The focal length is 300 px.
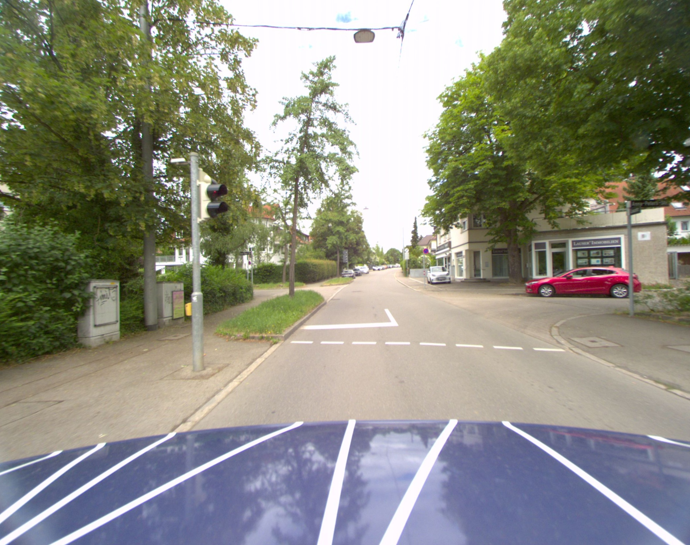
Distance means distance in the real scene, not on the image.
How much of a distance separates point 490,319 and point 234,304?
1153cm

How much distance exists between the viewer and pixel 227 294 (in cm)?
1400

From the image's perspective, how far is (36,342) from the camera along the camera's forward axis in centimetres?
574

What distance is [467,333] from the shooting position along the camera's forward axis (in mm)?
8079

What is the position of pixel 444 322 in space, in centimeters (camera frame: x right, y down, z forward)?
(327, 162, 974)

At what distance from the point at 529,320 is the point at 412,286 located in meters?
18.8

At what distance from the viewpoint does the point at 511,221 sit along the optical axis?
18698 mm

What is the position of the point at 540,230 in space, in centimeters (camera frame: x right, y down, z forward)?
(1258, -270, 1894)

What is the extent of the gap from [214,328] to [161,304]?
167 centimetres

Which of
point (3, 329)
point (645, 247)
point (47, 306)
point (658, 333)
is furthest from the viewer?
point (645, 247)

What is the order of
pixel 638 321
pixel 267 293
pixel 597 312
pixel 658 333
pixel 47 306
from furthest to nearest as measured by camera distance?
pixel 267 293, pixel 597 312, pixel 638 321, pixel 658 333, pixel 47 306

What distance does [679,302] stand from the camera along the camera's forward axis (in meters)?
7.17

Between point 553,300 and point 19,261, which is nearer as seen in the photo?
point 19,261

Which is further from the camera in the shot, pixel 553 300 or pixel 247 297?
pixel 247 297

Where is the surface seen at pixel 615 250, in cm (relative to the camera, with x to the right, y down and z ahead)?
(1556, -128, 1684)

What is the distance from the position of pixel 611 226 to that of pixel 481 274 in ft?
36.0

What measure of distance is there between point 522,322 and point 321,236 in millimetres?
46312

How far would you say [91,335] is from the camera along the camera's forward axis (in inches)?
264

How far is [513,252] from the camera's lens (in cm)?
1974

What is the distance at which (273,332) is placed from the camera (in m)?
7.21

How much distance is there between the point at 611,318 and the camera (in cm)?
924

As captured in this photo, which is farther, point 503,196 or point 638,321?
point 503,196

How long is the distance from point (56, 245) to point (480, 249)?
24.7 m
